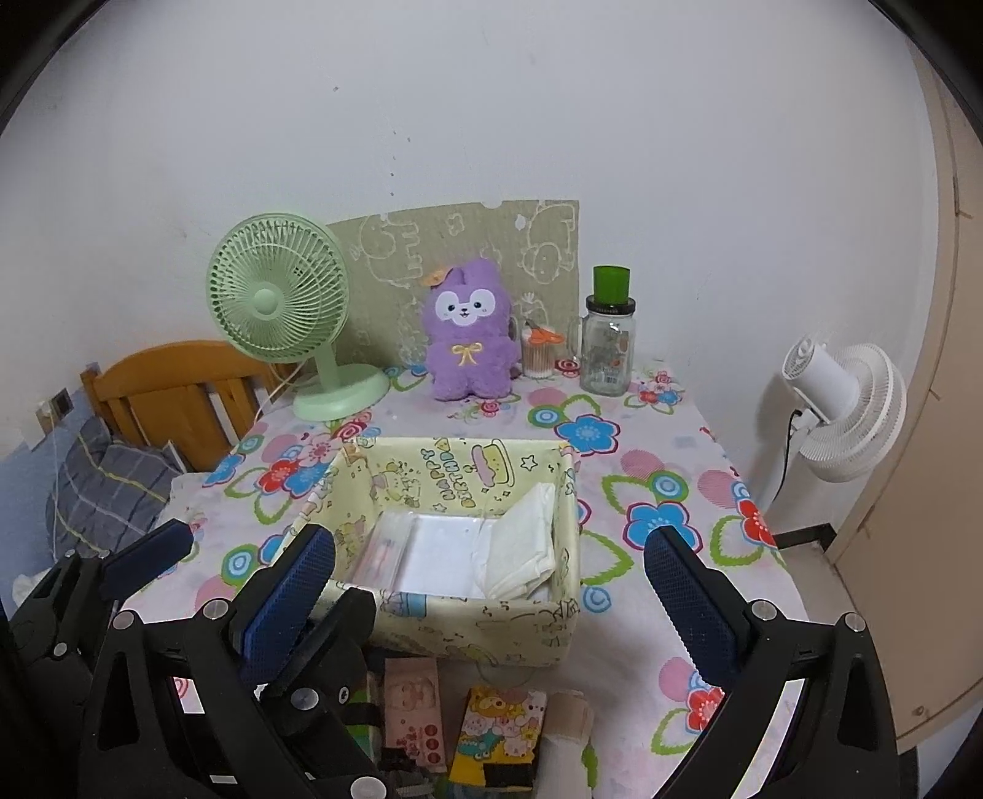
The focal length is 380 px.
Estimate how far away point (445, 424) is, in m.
0.523
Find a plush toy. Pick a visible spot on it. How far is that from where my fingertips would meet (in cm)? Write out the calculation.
Where the fingertips would meet: at (491, 525), depth: about 12.9 cm
Plush toy: at (472, 353), depth: about 54.4 cm
Forward = object depth - fingertip depth = 54.4 - 12.9 = 41.5 cm
Right of the fingertips: about -2.4 cm
Down from the fingertips: about -13.4 cm
Straight-line distance = sqrt(forward^2 + right^2 + down^2) = sqrt(41.5^2 + (-2.4)^2 + (-13.4)^2) = 43.7 cm
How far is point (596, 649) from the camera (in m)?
0.243
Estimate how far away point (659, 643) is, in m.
0.236
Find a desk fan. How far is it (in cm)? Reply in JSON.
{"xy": [278, 276], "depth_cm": 39.4}
